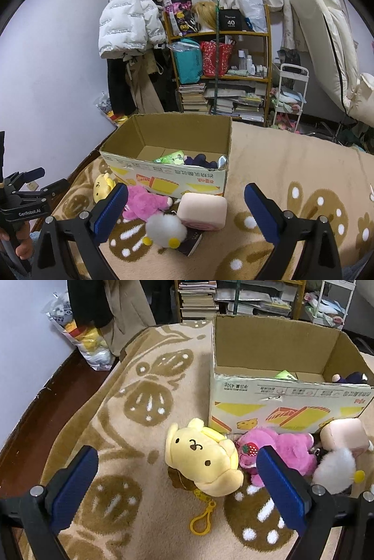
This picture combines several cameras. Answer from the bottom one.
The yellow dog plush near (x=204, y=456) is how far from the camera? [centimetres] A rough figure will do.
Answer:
The depth is 21 centimetres.
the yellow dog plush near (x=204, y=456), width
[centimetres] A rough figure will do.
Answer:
roughly 6 centimetres
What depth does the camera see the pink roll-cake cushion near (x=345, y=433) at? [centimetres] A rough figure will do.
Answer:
The pink roll-cake cushion near (x=345, y=433) sits about 20 centimetres away.
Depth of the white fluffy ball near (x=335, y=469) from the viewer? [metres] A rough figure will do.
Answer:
0.17 metres or so.
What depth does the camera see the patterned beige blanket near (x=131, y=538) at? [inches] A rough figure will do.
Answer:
It's roughly 8 inches from the lens.
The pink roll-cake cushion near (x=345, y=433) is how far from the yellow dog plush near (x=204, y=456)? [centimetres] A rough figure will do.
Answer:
I get 20 centimetres.
